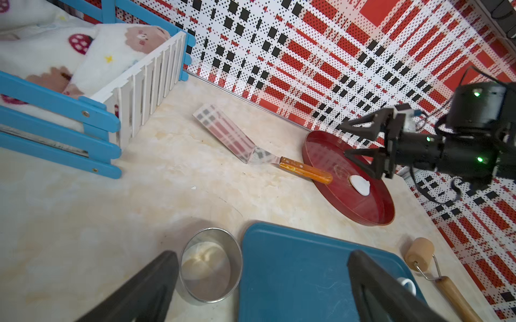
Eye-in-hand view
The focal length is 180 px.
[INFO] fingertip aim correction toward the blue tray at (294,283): right: 5 cm, down: 17 cm
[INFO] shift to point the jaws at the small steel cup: left: 6 cm, down: 12 cm
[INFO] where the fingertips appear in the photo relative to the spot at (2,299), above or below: above
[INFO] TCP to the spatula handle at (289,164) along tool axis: 29 cm
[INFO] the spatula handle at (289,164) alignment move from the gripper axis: right: 6 cm, down: 10 cm
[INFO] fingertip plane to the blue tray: 9 cm
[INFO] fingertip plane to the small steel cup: 8 cm
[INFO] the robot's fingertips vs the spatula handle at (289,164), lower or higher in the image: lower
